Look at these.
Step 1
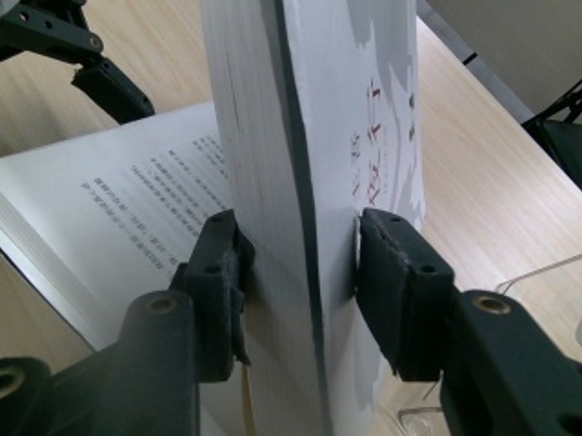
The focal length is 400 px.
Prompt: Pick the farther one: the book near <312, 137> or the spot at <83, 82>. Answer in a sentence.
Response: In terms of distance to the camera, between the book near <312, 137> and the spot at <83, 82> the larger belongs to the spot at <83, 82>.

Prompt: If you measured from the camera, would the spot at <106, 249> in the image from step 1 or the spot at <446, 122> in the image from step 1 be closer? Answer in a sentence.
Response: In the depth comparison of the spot at <106, 249> in the image from step 1 and the spot at <446, 122> in the image from step 1, the closer one is the spot at <106, 249> in the image from step 1.

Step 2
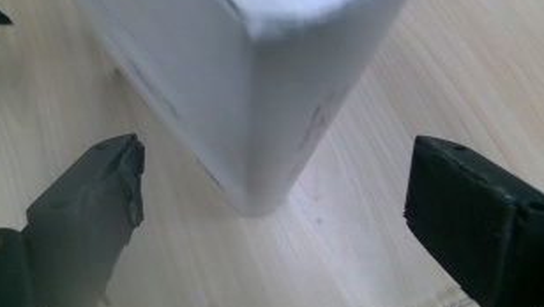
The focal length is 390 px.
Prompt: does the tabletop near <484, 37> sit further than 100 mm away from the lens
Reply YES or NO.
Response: YES.

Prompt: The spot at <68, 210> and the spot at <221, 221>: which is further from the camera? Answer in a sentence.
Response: Of the spot at <68, 210> and the spot at <221, 221>, the one with the larger depth is the spot at <221, 221>.

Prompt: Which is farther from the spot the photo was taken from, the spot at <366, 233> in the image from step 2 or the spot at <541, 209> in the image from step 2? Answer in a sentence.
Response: Between the spot at <541, 209> in the image from step 2 and the spot at <366, 233> in the image from step 2, the one that lies farther from the camera is the spot at <366, 233> in the image from step 2.

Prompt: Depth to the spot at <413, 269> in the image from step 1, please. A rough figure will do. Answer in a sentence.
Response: The z-distance from the camera to the spot at <413, 269> in the image from step 1 is 73 mm.

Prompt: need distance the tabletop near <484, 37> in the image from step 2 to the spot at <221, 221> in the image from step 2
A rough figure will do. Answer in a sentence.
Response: Measured point to point, the tabletop near <484, 37> in the image from step 2 and the spot at <221, 221> in the image from step 2 are 244 mm apart.

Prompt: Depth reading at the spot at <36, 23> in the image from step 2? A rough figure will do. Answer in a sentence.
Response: The picture puts the spot at <36, 23> in the image from step 2 at a depth of 280 mm.

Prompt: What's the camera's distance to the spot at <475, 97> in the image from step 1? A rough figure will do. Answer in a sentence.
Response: Looking through the camera, the spot at <475, 97> in the image from step 1 is about 444 mm away.

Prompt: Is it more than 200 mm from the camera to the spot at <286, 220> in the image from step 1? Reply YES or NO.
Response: NO.

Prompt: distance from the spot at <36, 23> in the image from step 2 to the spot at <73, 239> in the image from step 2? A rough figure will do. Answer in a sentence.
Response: A string stretched from the spot at <36, 23> in the image from step 2 to the spot at <73, 239> in the image from step 2 would measure 289 mm.

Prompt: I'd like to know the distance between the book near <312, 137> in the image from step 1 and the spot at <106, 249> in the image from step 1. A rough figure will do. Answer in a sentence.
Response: As the crow flies, the book near <312, 137> in the image from step 1 to the spot at <106, 249> in the image from step 1 is 97 mm.

